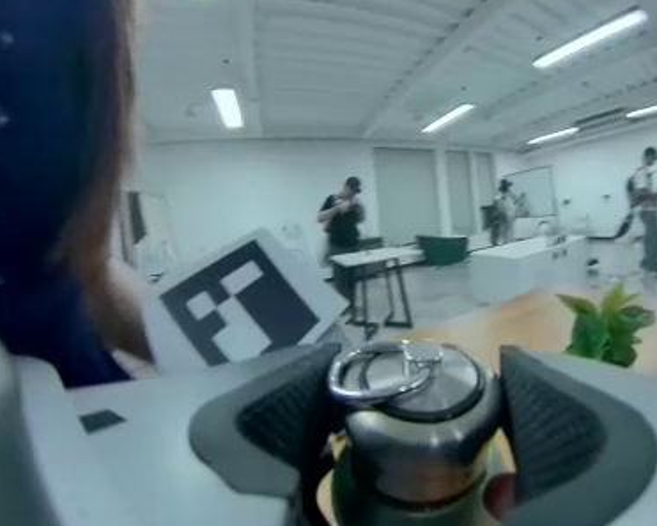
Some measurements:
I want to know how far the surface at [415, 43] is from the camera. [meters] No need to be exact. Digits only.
2.24
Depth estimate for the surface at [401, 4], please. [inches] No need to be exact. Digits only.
66
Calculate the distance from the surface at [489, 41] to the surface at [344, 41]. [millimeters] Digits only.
1655
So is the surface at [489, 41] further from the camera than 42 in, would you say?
yes
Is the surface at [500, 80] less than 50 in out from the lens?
no
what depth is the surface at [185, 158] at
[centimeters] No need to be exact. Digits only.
454
